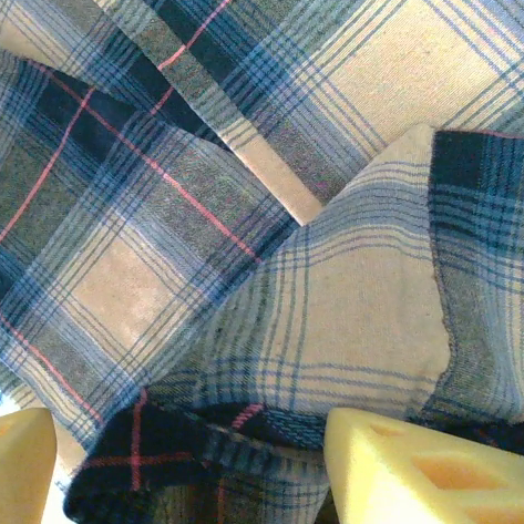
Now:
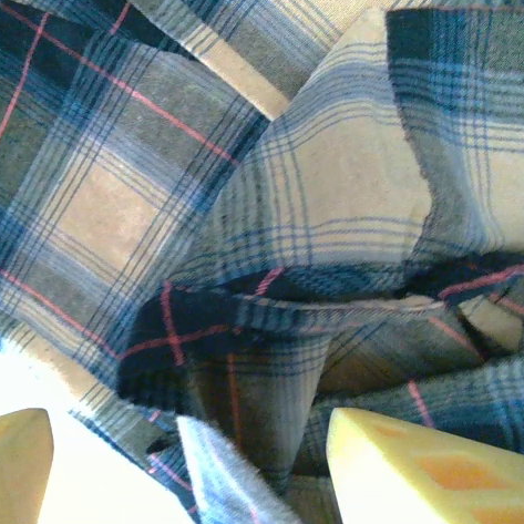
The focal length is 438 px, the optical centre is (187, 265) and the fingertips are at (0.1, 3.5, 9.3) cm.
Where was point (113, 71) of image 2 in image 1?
[147, 151]
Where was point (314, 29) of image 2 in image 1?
[357, 137]
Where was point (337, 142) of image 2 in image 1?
[352, 270]
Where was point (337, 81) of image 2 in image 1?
[368, 200]
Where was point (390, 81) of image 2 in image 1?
[427, 208]
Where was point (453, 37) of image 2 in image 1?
[508, 168]
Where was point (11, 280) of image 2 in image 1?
[20, 339]
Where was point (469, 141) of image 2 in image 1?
[514, 285]
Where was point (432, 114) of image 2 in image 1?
[472, 250]
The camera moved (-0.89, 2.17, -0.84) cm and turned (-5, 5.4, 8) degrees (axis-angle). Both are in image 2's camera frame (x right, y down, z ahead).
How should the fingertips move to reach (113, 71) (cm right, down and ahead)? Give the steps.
Match in image 1: (147, 151)
Lens distortion: small
With the camera's turn undone = (147, 151) rotated by (5, -5.4, -8) degrees = (84, 117)
Parallax in y = 117 - 71 = 46 px
Pixels from centre = 117 - 265 = -148 px
Depth = (focal length × move down - pixels from centre × move ahead) / parallax = (438 × 2.17 - (-148) × (-0.84)) / 46 = (950.46 - 124.32) / 46 = 826.14 / 46 = 18.0 cm
Right of the camera = (x - centre x) × depth / focal length = (113 - 187) × 18.0 / 438 = -3.0 cm
Down from the camera = (y - centre y) × depth / focal length = (71 - 265) × 18.0 / 438 = -8.0 cm
Offset = (right, down, depth) - fingertips = (-3.0, -8.0, 18.0) - (0.1, 3.5, 9.3) = (-3.1, -11.5, 8.7) cm
Would the fingertips close on that exact spot? no
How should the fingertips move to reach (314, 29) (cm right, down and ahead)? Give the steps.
Match in image 1: (357, 137)
Lens distortion: small
With the camera's turn undone = (357, 137) rotated by (5, -5.4, -8) degrees = (294, 79)
Parallax in y = 79 - 29 = 50 px
Pixels from centre = 79 - 265 = -186 px
Depth = (focal length × move down - pixels from centre × move ahead) / parallax = (438 × 2.17 - (-186) × (-0.84)) / 50 = (950.46 - 156.24) / 50 = 794.22 / 50 = 15.9 cm
Right of the camera ≈ 4.7 cm
Down from the camera ≈ -8.7 cm
Offset = (right, down, depth) - fingertips = (4.7, -8.7, 15.9) - (0.1, 3.5, 9.3) = (4.6, -12.2, 6.6) cm
Would the fingertips close on that exact spot? no
